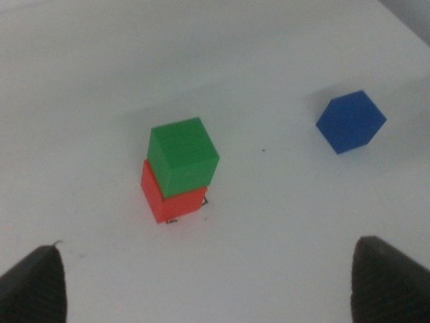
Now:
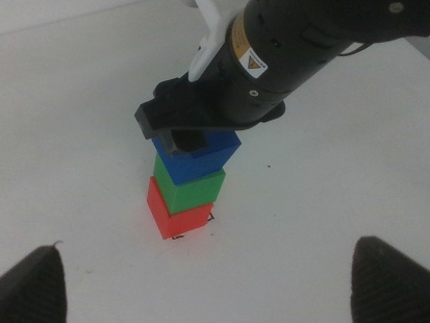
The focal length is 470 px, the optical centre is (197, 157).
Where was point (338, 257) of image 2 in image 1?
[333, 242]
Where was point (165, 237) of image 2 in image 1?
[158, 221]
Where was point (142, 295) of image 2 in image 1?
[135, 279]
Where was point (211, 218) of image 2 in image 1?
[205, 202]
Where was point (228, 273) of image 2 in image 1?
[222, 257]
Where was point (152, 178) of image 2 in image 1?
[146, 162]
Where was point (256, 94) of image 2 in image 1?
moved
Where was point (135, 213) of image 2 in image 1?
[129, 197]
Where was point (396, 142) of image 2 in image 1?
[392, 127]
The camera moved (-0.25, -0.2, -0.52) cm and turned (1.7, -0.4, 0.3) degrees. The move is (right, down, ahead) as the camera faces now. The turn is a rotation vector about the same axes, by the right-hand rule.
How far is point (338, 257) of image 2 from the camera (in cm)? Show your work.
Same point in image 1: (333, 242)
Lens distortion: small
Without the rotation = (333, 242) rotated by (-1.7, 0.4, -0.3) degrees = (338, 256)
Shift in y = 256 - 257 = -1 px, too small to triangulate
Estimated depth ≈ 50.2 cm
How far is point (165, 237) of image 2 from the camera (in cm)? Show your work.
Same point in image 1: (158, 221)
Lens distortion: small
Without the rotation = (158, 221) rotated by (-1.7, 0.4, -0.3) degrees = (162, 235)
Shift in x = 162 - 165 = -3 px, too small to triangulate
Estimated depth ≈ 48.3 cm
